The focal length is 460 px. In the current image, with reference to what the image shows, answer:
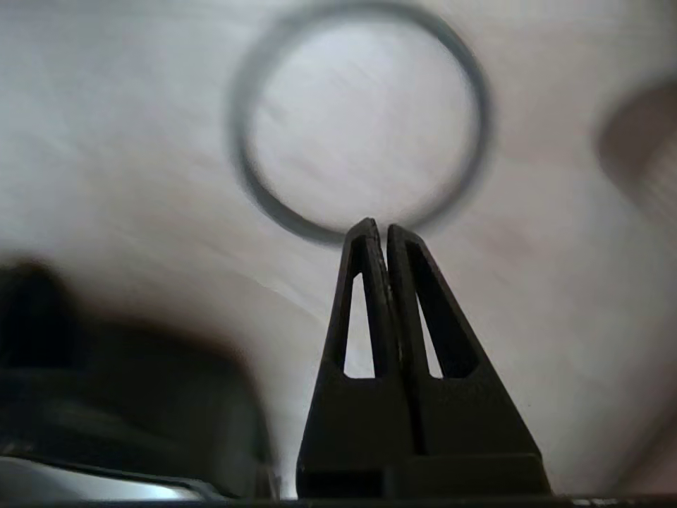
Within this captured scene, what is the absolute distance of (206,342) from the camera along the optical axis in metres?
0.624

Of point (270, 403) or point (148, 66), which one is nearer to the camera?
point (148, 66)

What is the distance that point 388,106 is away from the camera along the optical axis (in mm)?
439

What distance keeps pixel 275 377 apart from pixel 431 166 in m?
0.392

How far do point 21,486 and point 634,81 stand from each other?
2.093 ft

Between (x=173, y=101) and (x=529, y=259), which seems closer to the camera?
(x=173, y=101)

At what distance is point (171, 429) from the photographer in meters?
0.396

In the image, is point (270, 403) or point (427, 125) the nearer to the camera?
point (427, 125)

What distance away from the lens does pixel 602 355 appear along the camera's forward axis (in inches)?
27.08

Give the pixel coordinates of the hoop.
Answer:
(240, 141)

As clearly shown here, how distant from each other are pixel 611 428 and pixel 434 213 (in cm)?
63.4

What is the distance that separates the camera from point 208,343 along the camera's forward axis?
626mm

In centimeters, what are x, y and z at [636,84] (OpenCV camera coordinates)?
(29.1, -16.6, 42.9)

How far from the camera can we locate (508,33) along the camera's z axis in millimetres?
401

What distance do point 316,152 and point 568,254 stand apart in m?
0.351

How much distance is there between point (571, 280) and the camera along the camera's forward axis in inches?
23.53

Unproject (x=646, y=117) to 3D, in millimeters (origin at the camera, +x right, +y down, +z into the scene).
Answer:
(280, -124, 400)

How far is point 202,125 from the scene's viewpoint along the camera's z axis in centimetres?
44.2
